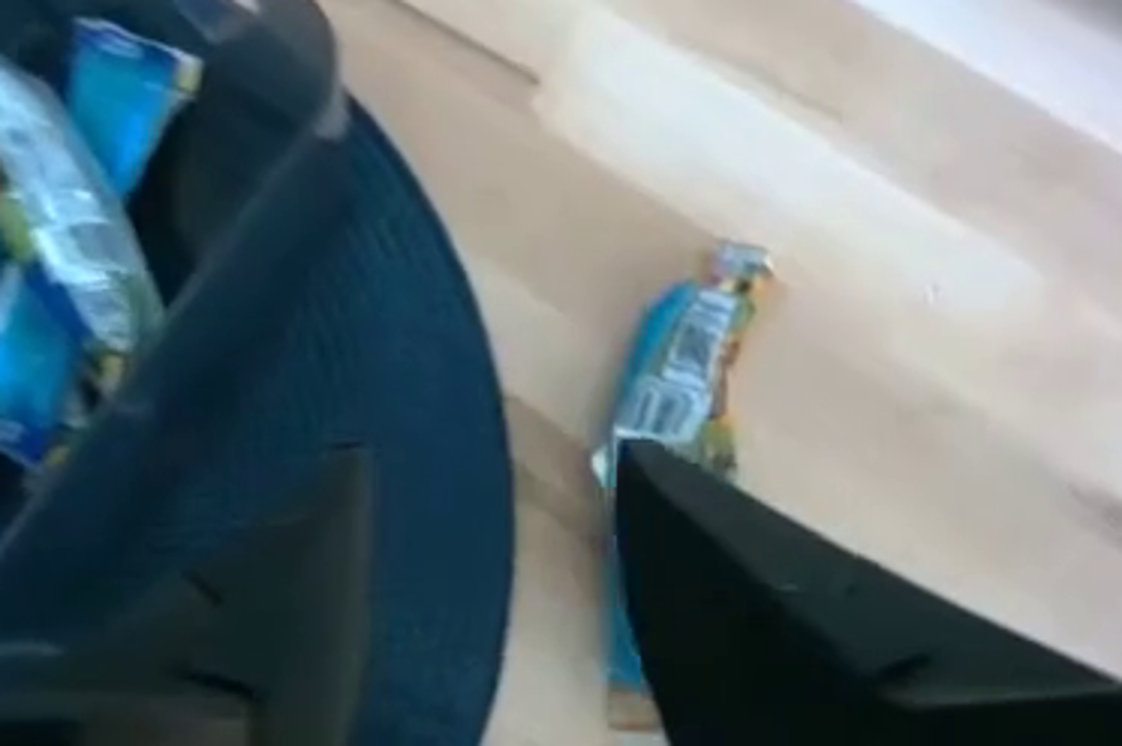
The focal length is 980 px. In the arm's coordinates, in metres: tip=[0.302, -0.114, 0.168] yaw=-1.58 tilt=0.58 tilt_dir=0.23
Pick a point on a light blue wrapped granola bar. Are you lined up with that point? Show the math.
Light blue wrapped granola bar: at (672, 392)
Going straight down, the gripper lands at: (551, 513)
Error right in the image ≈ 0.034 m
Error up in the image ≈ 0.031 m
Image right, in the arm's axes = (cos(yaw), sin(yaw)) = (cos(-1.58), sin(-1.58)) = (-0.009, -1.000)
Image up, in the arm's axes = (-sin(yaw), cos(yaw)) = (1.000, -0.009)
Move = error right · image right + error up · image up = 0.034 · (-0.009, -1.000) + 0.031 · (1.000, -0.009) = (0.031, -0.034) m
New position = tip + move = (0.302, -0.114) + (0.031, -0.034) = (0.333, -0.148) m
Length of the move = √(0.031² + (-0.034)²) = 0.046 m
Lined up (within 0.02 m)? 0.046 ≥ 0.02, so no
